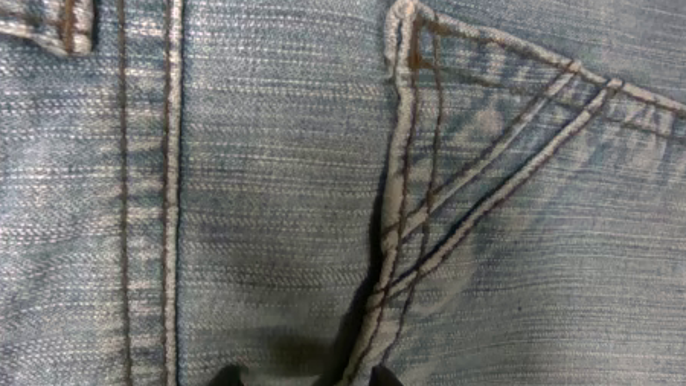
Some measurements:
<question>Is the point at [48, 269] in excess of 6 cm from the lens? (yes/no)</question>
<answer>yes</answer>
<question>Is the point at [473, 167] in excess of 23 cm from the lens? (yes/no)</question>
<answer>no</answer>
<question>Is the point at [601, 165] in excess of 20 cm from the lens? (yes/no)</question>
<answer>no</answer>
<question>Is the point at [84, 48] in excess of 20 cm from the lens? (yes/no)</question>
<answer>no</answer>
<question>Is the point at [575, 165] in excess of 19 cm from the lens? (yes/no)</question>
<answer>no</answer>
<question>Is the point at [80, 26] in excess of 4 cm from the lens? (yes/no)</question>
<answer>yes</answer>
